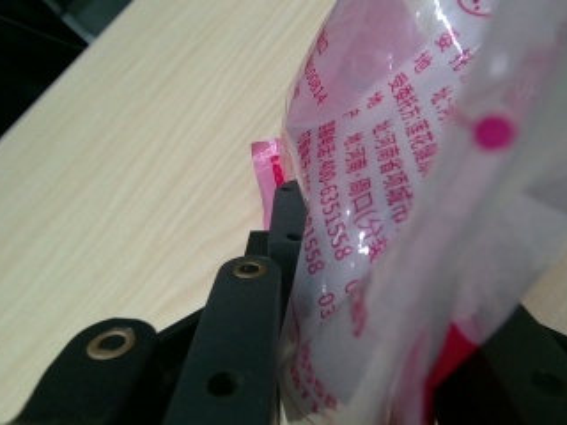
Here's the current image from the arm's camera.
depth of the spot at pixel (518, 324): 6.0 cm
sensor-to-spot at pixel (417, 73) distance: 8.1 cm
less depth (the spot at pixel (289, 18) vs the spot at pixel (525, 255)): the spot at pixel (525, 255)
far object the spot at pixel (417, 22) vs the spot at pixel (93, 117): the spot at pixel (93, 117)
the spot at pixel (525, 255)–the spot at pixel (417, 73) distance: 4.5 cm
range to the spot at pixel (381, 303): 6.2 cm
the spot at pixel (381, 303) to the spot at pixel (93, 117) dist: 34.4 cm
